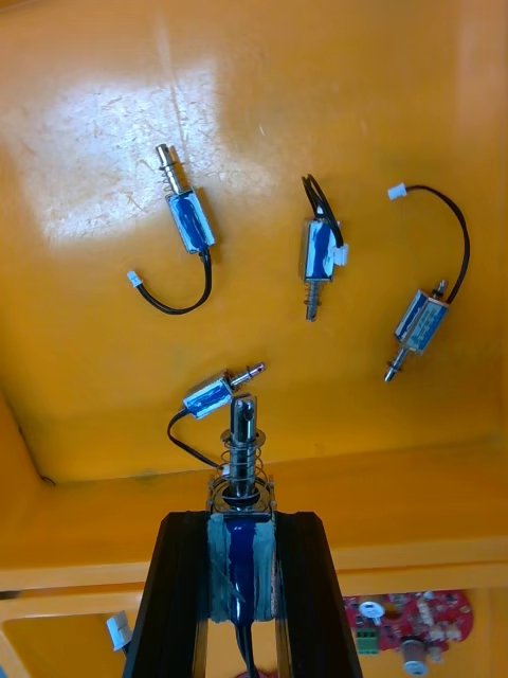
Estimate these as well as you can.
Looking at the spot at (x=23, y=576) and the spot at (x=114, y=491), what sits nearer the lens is the spot at (x=23, y=576).
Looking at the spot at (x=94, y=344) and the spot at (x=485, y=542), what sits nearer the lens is the spot at (x=485, y=542).
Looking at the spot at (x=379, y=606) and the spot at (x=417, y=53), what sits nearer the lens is the spot at (x=417, y=53).
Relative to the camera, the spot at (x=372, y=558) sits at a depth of 204 millimetres.
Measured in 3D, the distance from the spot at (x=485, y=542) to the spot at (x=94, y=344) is 230 millimetres.
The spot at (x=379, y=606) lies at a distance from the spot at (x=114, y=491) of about 191 millimetres.
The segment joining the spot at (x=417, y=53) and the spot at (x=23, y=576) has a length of 334 millimetres.
